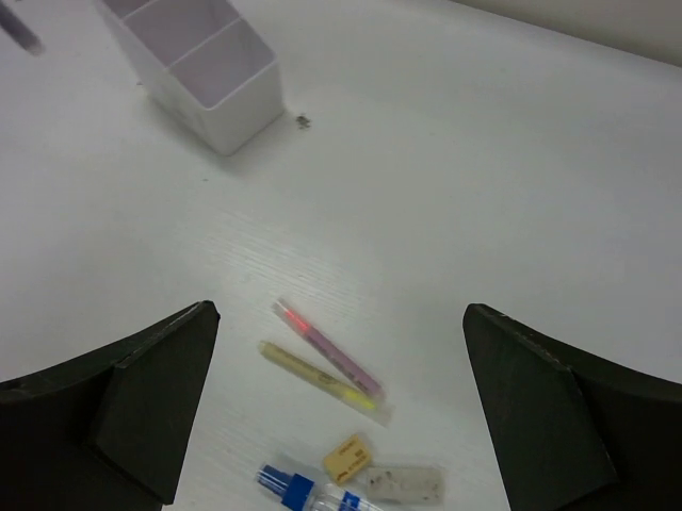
1. What distance is the tube seen at x=293, y=490 from the robot's fingertips in inches? Answer in JSON.
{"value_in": 8.0}
